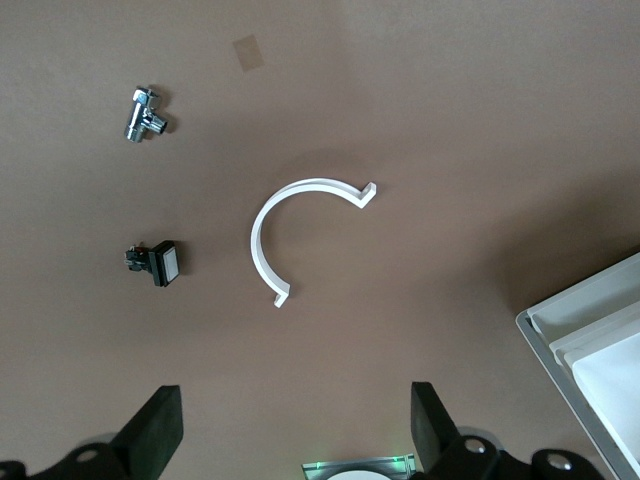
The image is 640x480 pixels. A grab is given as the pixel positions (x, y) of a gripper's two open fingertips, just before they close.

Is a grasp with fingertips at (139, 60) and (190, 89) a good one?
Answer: No

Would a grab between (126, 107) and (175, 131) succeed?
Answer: Yes

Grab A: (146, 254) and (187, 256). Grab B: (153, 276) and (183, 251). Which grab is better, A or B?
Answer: A

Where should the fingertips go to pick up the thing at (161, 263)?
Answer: [[142, 255], [192, 268]]

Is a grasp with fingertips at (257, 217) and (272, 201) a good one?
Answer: No

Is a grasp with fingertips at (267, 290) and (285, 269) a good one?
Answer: Yes

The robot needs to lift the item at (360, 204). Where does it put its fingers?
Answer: [[254, 202], [275, 216]]

